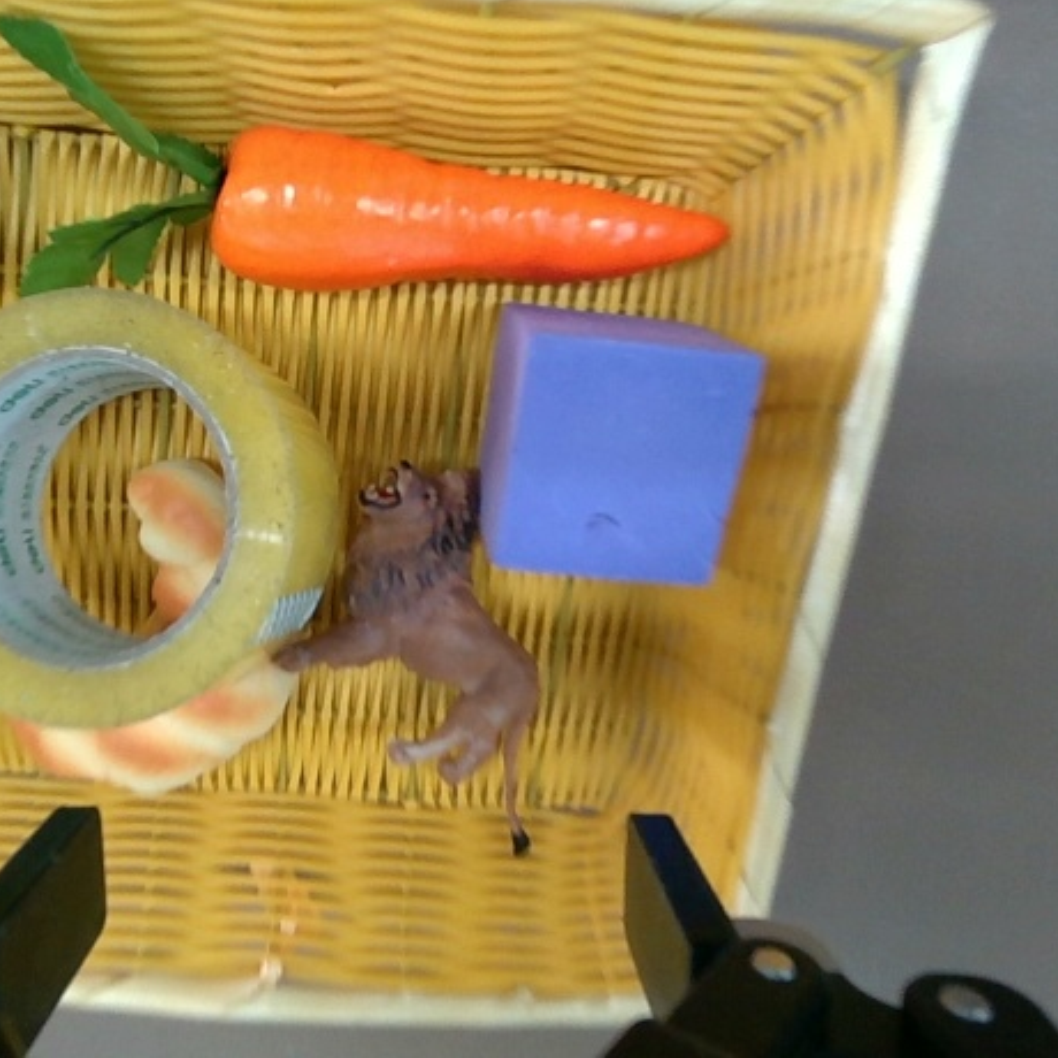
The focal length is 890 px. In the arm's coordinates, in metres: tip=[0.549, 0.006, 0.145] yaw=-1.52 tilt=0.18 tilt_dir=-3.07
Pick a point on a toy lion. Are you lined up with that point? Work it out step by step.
Toy lion: at (417, 610)
Where the gripper would land: (389, 602)
Offset right in the image: about 0.009 m
Offset up in the image: about -0.003 m
Image right, in the arm's axes = (cos(yaw), sin(yaw)) = (cos(-1.52), sin(-1.52)) = (0.051, -0.999)
Image up, in the arm's axes = (-sin(yaw), cos(yaw)) = (0.999, 0.051)
Move = offset right * image right + offset up * image up = 0.009 * (0.051, -0.999) + (-0.003) * (0.999, 0.051) = (-0.003, -0.009) m
New position = tip + move = (0.549, 0.006) + (-0.003, -0.009) = (0.546, -0.003) m
Length of the move = sqrt((-0.003)^2 + (-0.009)^2) = 0.009 m
Lined up (within 0.02 m)? 0.009 < 0.02, so yes
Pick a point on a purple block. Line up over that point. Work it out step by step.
Purple block: at (617, 412)
Where the gripper would land: (389, 602)
Offset right in the image: about 0.060 m
Offset up in the image: about 0.062 m
Image right, in the arm's axes = (cos(yaw), sin(yaw)) = (cos(-1.52), sin(-1.52)) = (0.051, -0.999)
Image up, in the arm's axes = (-sin(yaw), cos(yaw)) = (0.999, 0.051)
Move = offset right * image right + offset up * image up = 0.060 * (0.051, -0.999) + 0.062 * (0.999, 0.051) = (0.065, -0.057) m
New position = tip + move = (0.549, 0.006) + (0.065, -0.057) = (0.614, -0.051) m
Length of the move = sqrt(0.065^2 + (-0.057)^2) = 0.086 m
Already lined up (within 0.02 m)? 0.086 >= 0.02, so no
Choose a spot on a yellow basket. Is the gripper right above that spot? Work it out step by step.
Yellow basket: at (316, 879)
Where the gripper would land: (389, 602)
Offset right in the image: about -0.027 m
Offset up in the image: about -0.105 m
Image right, in the arm's axes = (cos(yaw), sin(yaw)) = (cos(-1.52), sin(-1.52)) = (0.051, -0.999)
Image up, in the arm's axes = (-sin(yaw), cos(yaw)) = (0.999, 0.051)
Move = offset right * image right + offset up * image up = -0.027 * (0.051, -0.999) + (-0.105) * (0.999, 0.051) = (-0.106, 0.022) m
New position = tip + move = (0.549, 0.006) + (-0.106, 0.022) = (0.443, 0.028) m
Length of the move = sqrt((-0.106)^2 + 0.022^2) = 0.108 m
Lined up (within 0.02 m)? 0.108 >= 0.02, so no
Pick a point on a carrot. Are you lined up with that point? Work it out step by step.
Carrot: at (320, 212)
Where the gripper would land: (389, 602)
Offset right in the image: about -0.014 m
Offset up in the image: about 0.111 m
Image right, in the arm's axes = (cos(yaw), sin(yaw)) = (cos(-1.52), sin(-1.52)) = (0.051, -0.999)
Image up, in the arm's axes = (-sin(yaw), cos(yaw)) = (0.999, 0.051)
Move = offset right * image right + offset up * image up = -0.014 * (0.051, -0.999) + 0.111 * (0.999, 0.051) = (0.110, 0.020) m
New position = tip + move = (0.549, 0.006) + (0.110, 0.020) = (0.659, 0.026) m
Length of the move = sqrt(0.110^2 + 0.020^2) = 0.112 m
Lined up (within 0.02 m)? 0.112 >= 0.02, so no
